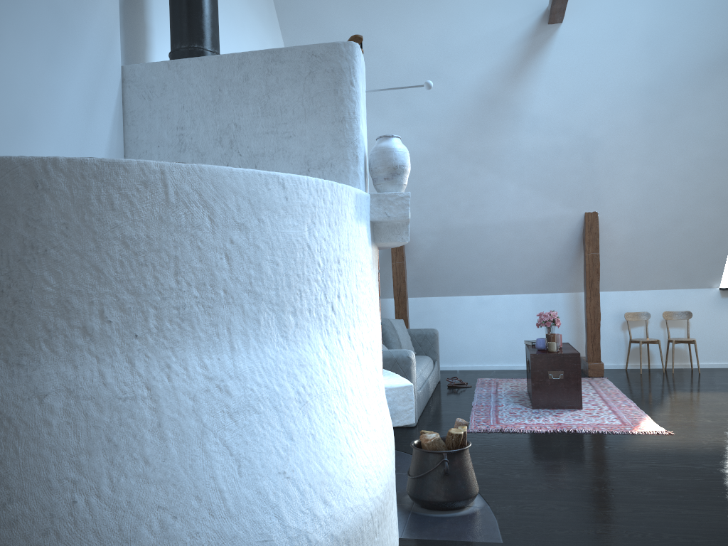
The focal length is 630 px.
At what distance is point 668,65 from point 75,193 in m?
5.74

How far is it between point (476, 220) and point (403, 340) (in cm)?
166

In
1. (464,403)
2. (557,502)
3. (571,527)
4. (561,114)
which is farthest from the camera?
(561,114)

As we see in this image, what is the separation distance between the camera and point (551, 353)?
18.2 ft

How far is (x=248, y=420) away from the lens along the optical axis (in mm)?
1982

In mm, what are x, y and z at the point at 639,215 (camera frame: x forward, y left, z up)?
(7006, -3061, 636)

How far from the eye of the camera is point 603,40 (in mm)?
5846

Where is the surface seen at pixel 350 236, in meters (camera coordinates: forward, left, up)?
(2.65, 0.06, 0.15)

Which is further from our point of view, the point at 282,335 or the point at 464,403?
the point at 464,403

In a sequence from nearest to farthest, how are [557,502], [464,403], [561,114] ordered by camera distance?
[557,502]
[464,403]
[561,114]

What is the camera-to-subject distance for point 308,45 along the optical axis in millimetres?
2959

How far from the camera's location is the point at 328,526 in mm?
1914

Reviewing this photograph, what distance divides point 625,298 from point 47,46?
273 inches

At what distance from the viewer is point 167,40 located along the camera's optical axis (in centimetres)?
398

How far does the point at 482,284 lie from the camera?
7946 mm

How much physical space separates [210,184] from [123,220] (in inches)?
11.9

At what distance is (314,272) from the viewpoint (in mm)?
2405

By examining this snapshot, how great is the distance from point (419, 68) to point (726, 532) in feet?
15.7

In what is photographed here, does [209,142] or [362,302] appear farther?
[209,142]

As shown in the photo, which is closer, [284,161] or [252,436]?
[252,436]

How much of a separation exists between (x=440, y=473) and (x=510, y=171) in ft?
14.4

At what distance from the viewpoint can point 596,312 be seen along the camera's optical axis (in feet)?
23.6

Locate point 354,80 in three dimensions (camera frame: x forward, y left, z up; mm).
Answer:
(2938, 45, 896)
